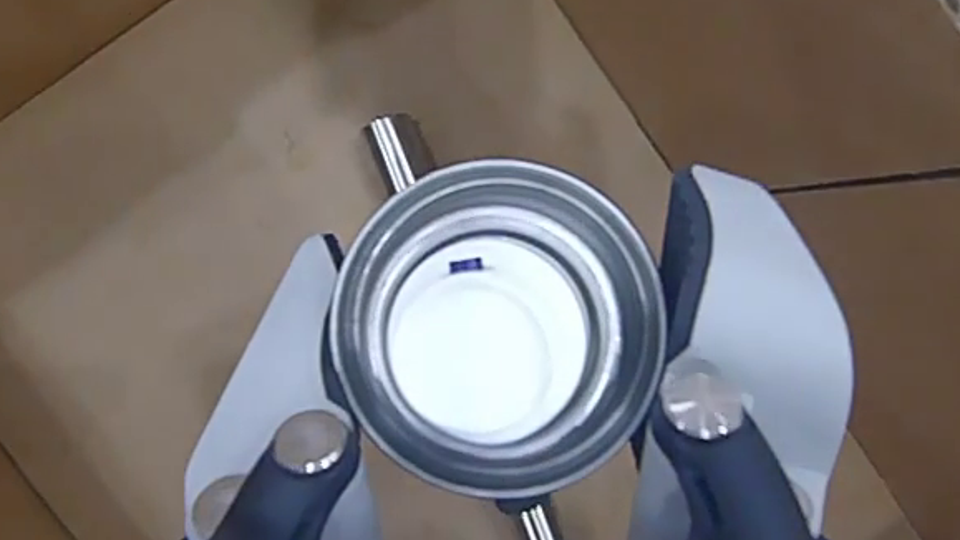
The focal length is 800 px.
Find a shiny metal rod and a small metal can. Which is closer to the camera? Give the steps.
Shiny metal rod: at (397, 143), depth ≈ 23.6 cm
Small metal can: at (499, 312), depth ≈ 9.7 cm
Comparison: 9.7 < 23.6
Closer: small metal can
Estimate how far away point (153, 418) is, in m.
0.242
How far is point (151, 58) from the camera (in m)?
0.240
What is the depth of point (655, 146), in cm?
25.5
